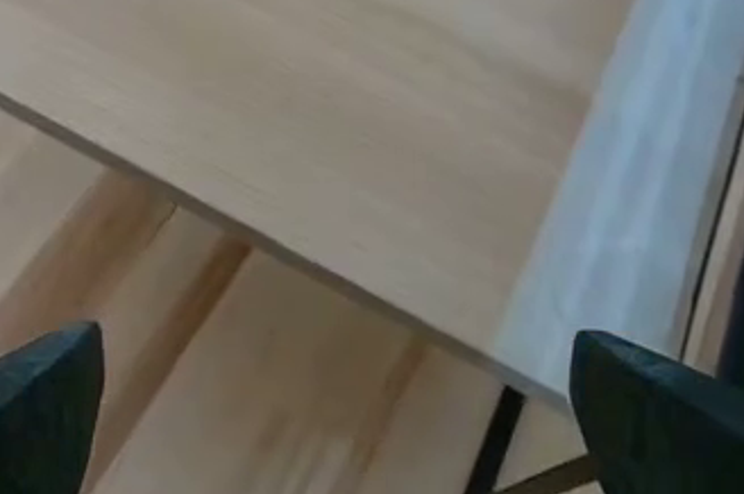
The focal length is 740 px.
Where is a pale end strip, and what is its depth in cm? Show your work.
Location: (640, 164)
Endpoints: (573, 157), (714, 214)
Size in pixels = √((714 - 573)² + (214 - 157)²) = 152 px
Actual size ≈ 4.7 cm
Distance = focal length · actual size / size in pixels = 740 · 4.7 / 152 = 22.9 cm
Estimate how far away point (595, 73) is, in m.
0.250
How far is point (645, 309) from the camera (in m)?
0.211
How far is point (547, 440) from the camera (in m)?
0.337
